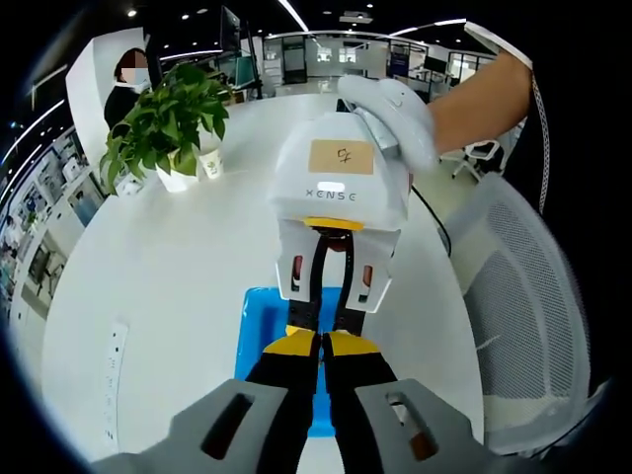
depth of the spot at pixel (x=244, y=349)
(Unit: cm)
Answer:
19.6 centimeters
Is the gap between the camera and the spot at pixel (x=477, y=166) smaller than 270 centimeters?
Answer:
yes
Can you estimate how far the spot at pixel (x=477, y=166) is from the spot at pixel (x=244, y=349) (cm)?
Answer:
251.6 centimeters
